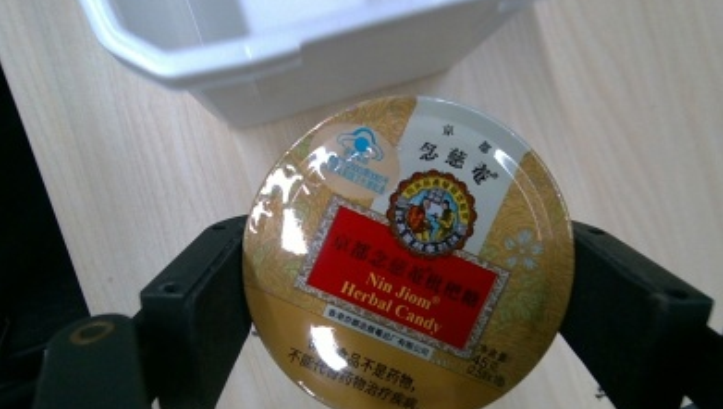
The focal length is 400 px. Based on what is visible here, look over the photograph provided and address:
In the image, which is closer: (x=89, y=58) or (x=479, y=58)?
(x=89, y=58)

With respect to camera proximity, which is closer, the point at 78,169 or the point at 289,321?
the point at 289,321

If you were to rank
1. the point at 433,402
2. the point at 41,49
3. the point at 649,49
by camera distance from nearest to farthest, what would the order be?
the point at 433,402 < the point at 41,49 < the point at 649,49

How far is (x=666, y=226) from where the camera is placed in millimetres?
287

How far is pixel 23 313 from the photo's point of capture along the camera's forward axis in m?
0.346

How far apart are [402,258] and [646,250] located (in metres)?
0.284

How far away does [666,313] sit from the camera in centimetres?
6.4

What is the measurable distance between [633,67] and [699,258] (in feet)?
0.479

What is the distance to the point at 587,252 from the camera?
8.2 cm

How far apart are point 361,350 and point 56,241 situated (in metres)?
0.336

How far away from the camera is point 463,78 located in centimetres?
26.4

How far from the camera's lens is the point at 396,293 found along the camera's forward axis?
0.080 m

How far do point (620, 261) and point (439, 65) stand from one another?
0.185 metres

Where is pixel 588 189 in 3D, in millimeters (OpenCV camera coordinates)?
(157, -10, 278)

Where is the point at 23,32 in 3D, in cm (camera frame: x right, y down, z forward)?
(-18.9, -9.6, 22.3)

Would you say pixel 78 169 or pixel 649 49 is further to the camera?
pixel 649 49

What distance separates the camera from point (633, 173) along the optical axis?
0.283 meters

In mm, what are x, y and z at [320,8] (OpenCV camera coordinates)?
(-25, -122, 250)

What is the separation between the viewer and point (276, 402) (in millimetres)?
244

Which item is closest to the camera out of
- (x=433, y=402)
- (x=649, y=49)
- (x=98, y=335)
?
(x=98, y=335)

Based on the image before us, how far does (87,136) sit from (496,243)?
241 millimetres

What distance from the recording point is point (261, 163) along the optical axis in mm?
243

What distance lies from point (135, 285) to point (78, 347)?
0.197 metres
